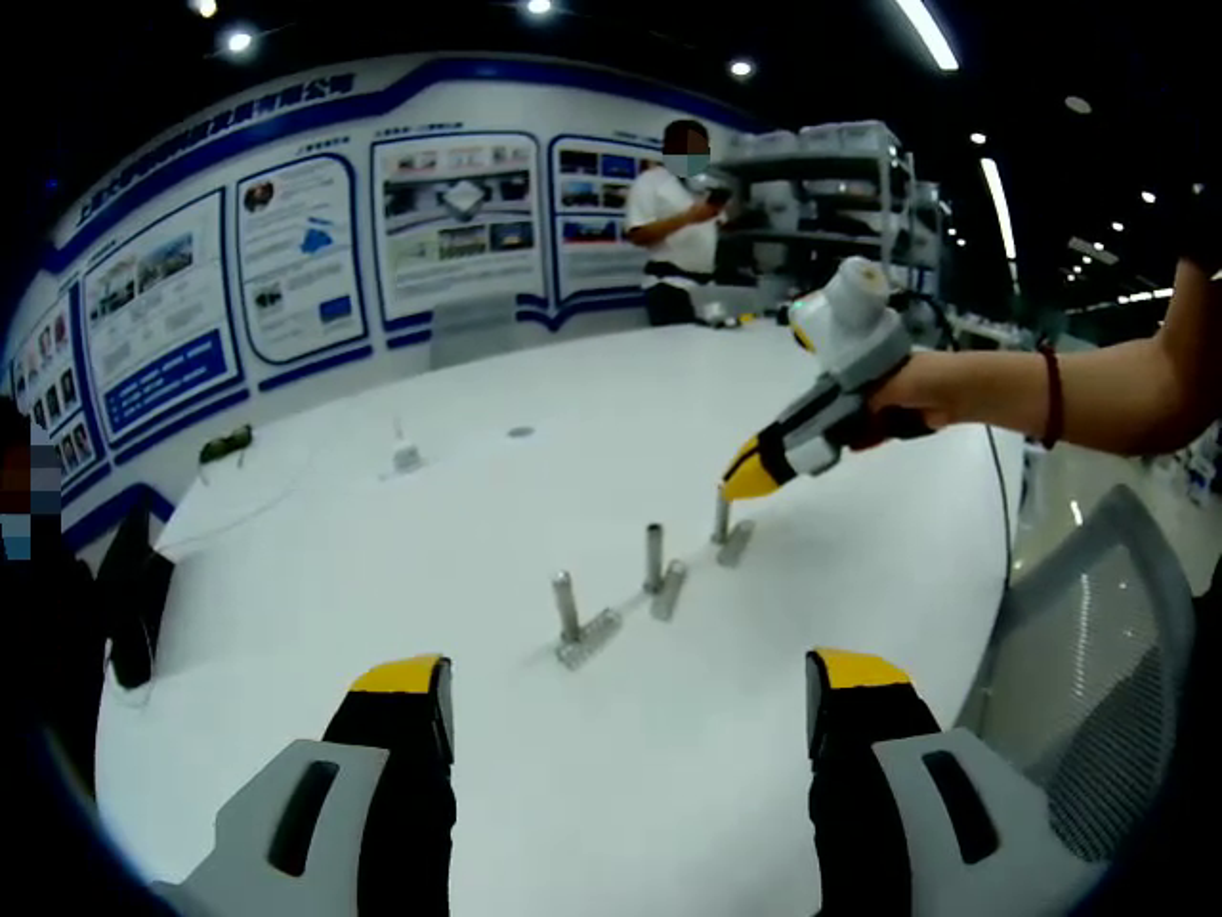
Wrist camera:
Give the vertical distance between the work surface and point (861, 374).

roughly 167 mm

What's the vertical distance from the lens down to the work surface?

roughly 228 mm

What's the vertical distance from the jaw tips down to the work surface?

roughly 121 mm

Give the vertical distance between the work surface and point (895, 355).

roughly 183 mm

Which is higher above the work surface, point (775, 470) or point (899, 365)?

point (899, 365)

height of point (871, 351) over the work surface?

roughly 184 mm

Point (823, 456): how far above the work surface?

roughly 111 mm

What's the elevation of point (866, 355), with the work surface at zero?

roughly 181 mm

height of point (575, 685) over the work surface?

roughly 0 mm

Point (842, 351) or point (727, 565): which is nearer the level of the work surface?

point (727, 565)

